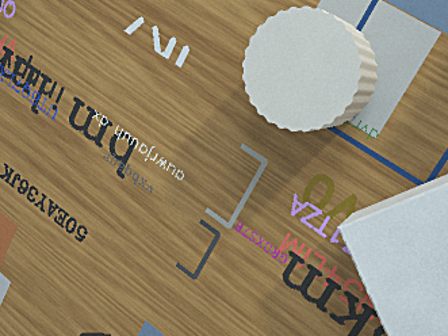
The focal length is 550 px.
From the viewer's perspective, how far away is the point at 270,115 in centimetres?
17.6

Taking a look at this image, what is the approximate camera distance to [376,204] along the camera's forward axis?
0.19 m

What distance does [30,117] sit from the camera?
0.844ft

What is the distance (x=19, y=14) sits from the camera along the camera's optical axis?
253mm

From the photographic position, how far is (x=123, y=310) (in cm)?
24.7

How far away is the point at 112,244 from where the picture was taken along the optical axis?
0.25m

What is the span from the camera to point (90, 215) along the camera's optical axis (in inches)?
9.81

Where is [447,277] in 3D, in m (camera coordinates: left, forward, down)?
(-0.068, 0.162, 0.033)

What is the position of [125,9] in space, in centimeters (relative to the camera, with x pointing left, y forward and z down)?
(4.1, 22.9, -6.6)

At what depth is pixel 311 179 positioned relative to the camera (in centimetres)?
20.2

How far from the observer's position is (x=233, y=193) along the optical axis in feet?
0.71
